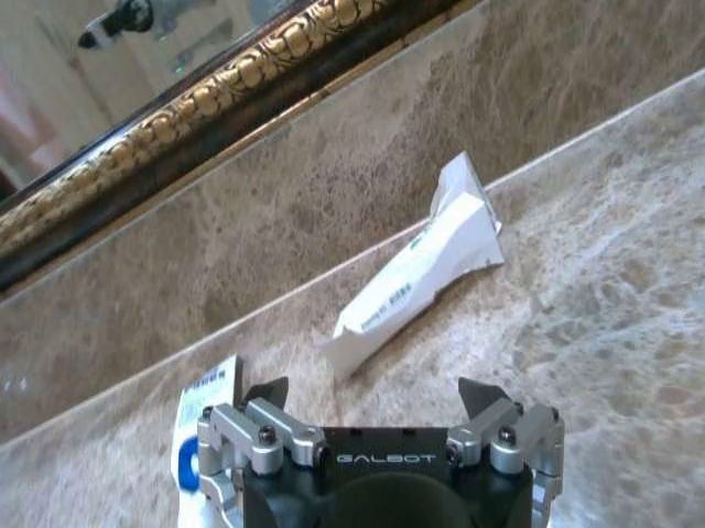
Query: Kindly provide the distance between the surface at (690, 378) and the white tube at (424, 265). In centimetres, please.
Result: About 16.0 cm, straight-line.
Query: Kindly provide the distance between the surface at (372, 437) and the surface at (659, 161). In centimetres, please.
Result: About 30.2 cm, straight-line.
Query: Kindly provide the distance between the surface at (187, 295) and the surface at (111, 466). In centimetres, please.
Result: About 14.4 cm, straight-line.
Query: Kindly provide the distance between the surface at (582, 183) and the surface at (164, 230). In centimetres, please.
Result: About 37.5 cm, straight-line.
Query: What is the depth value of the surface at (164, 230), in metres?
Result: Somewhere near 0.334 m.
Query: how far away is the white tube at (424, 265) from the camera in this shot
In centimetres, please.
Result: I'd say 27.3 cm.
